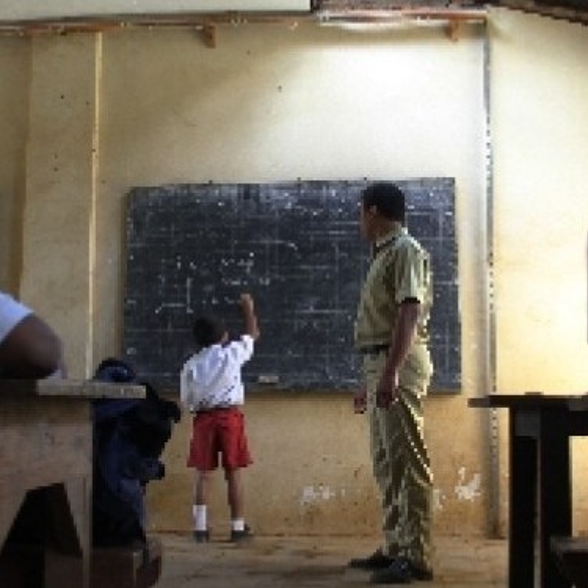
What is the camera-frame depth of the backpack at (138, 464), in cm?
232.0
